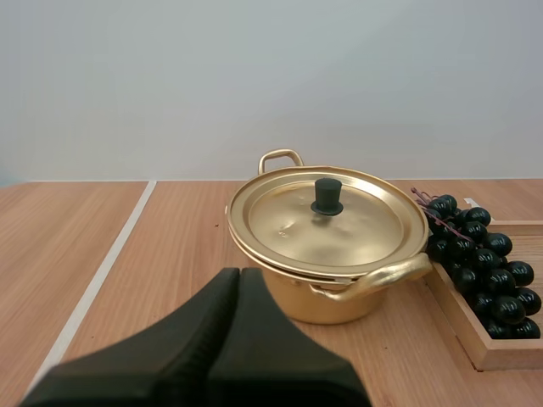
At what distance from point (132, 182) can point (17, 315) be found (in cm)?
24.2

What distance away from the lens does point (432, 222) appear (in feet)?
1.019

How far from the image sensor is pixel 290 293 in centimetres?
25.3

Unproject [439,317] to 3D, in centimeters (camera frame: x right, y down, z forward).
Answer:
(14.1, 10.0, 28.5)

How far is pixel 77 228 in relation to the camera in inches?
15.28

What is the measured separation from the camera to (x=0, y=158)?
465 millimetres

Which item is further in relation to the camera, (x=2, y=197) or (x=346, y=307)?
(x=2, y=197)

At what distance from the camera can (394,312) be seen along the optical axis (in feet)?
0.950

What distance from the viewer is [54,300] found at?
294 millimetres

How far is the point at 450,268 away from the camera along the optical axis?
0.294 metres

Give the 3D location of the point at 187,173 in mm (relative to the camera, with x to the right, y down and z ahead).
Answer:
(-134, -44, 491)

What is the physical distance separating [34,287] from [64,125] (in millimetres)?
238

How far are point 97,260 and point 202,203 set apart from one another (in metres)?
0.145

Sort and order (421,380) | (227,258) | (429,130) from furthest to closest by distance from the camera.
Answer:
(429,130) → (227,258) → (421,380)

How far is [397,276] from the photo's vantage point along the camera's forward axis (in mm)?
202

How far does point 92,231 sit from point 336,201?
28.9cm

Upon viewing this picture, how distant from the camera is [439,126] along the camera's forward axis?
46.9 cm

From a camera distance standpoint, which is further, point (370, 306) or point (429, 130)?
point (429, 130)

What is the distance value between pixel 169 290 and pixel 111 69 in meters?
0.288

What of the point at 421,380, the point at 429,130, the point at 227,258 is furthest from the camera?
the point at 429,130

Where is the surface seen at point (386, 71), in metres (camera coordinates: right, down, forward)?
(0.141, -0.170, 0.426)

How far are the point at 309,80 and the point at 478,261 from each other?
0.288 m
